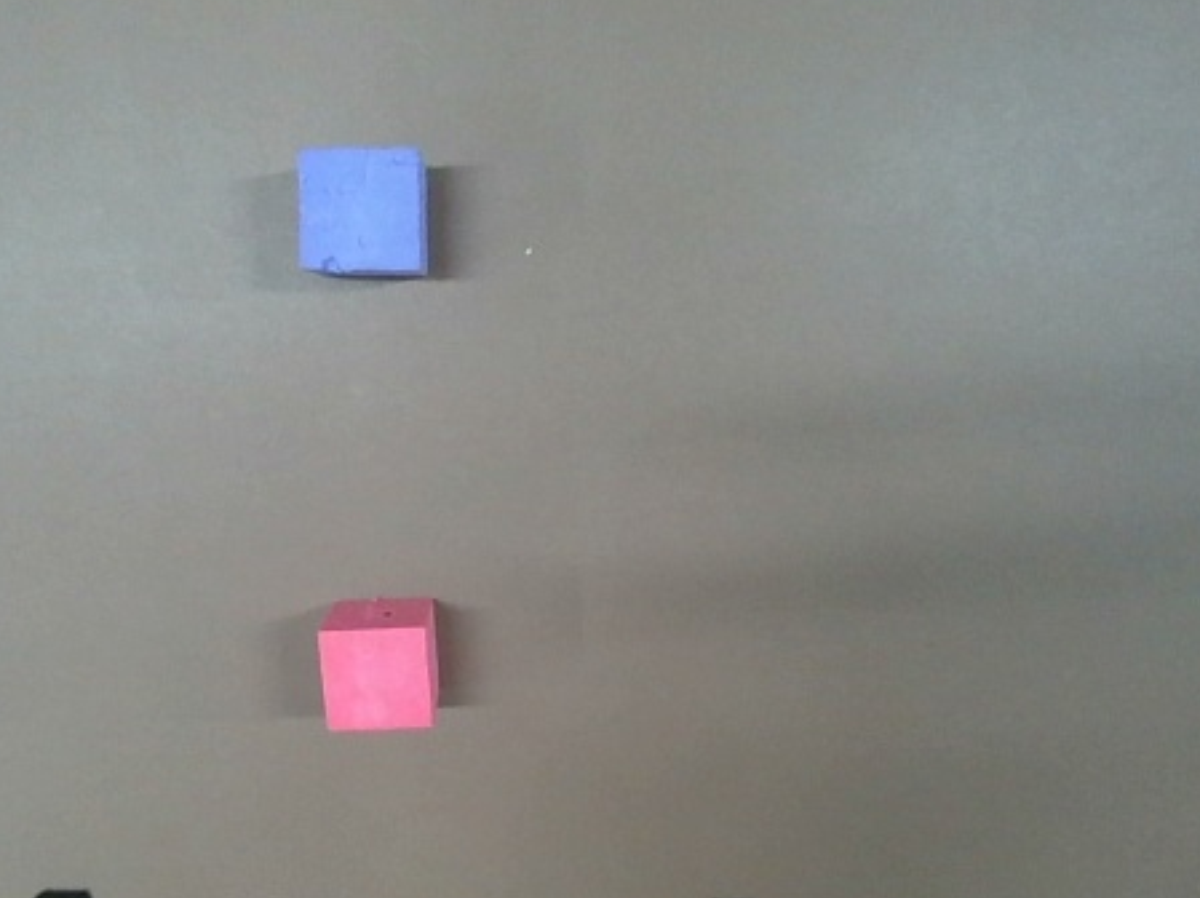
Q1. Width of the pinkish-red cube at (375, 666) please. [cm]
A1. It measures about 6.6 cm.

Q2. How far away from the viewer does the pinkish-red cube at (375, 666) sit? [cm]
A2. It's about 57.3 cm away.

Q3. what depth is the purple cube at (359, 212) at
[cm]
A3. It's about 51.8 cm away.

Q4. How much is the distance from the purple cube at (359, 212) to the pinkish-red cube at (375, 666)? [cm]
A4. roughly 23.9 cm

